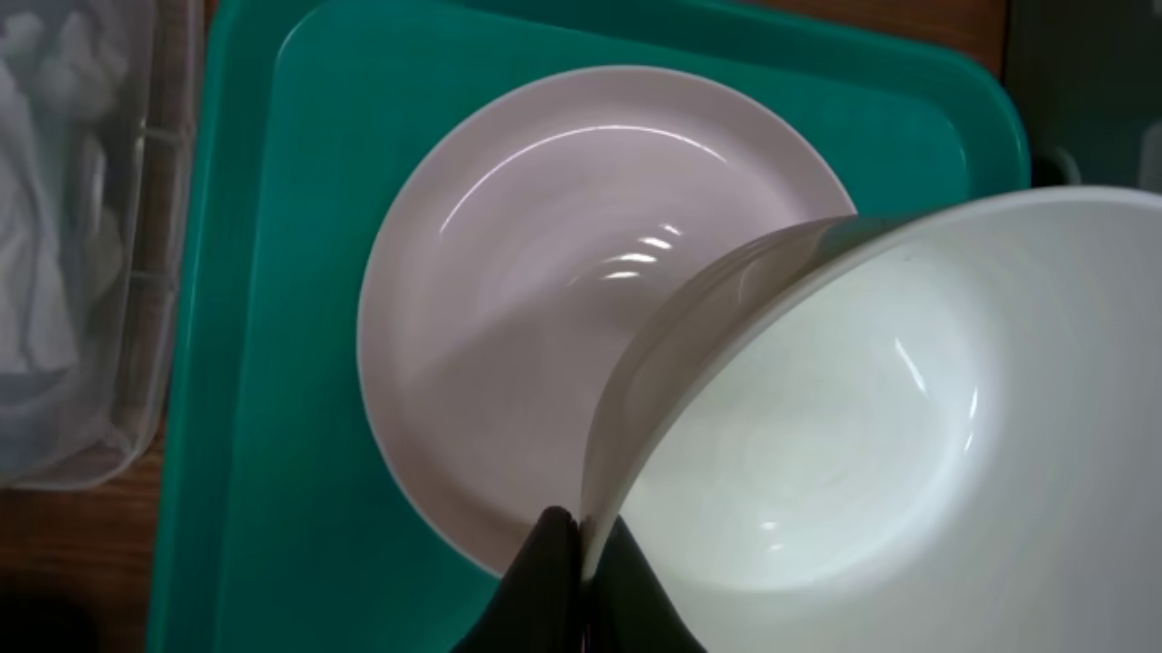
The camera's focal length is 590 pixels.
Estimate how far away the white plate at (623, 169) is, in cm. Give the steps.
Physical size ≈ 17.4 cm
Edges: (386, 460), (727, 88)
Size in the image = √((727 - 386)² + (460 - 88)²) = 505 px
Distance from the camera = focal length × physical size / size in the image = 590 × 17.4 / 505 = 20.3 cm
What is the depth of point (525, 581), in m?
0.069
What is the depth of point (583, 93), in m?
0.206
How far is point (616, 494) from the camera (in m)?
0.074
